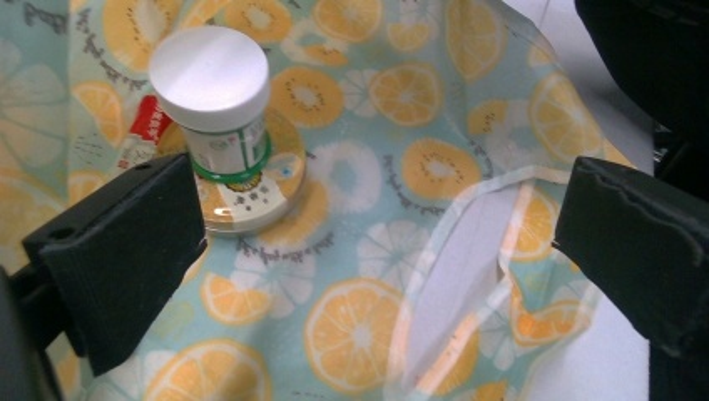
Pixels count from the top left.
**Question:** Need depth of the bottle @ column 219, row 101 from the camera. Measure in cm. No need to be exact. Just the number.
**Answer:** 12

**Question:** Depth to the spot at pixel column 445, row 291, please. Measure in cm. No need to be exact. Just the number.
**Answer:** 19

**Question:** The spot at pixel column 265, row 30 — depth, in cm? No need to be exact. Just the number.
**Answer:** 25

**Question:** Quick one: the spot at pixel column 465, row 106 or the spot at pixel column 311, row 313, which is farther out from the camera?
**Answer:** spot at pixel column 465, row 106

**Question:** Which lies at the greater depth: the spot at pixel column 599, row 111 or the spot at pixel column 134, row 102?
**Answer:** spot at pixel column 599, row 111

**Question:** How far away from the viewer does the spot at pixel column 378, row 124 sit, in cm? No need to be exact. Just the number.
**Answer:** 23

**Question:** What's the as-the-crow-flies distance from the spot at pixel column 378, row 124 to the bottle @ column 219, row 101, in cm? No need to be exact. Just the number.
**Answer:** 12

